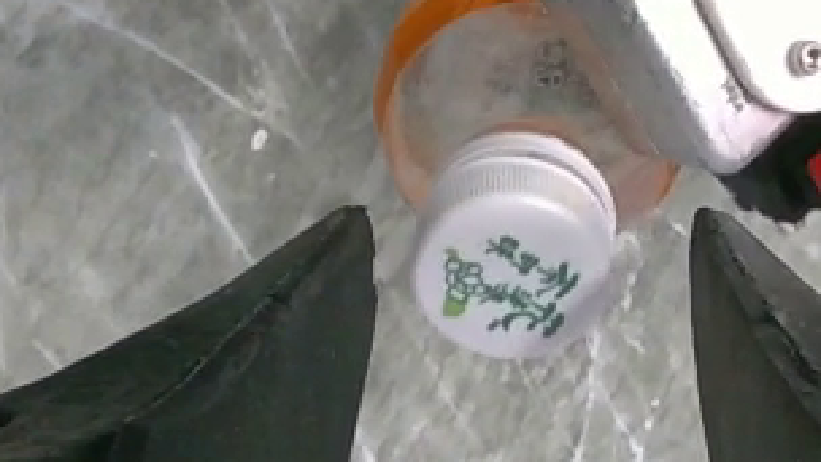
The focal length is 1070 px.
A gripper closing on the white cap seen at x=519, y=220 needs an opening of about 2.8 cm.
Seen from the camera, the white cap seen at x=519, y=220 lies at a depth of 15.3 cm.
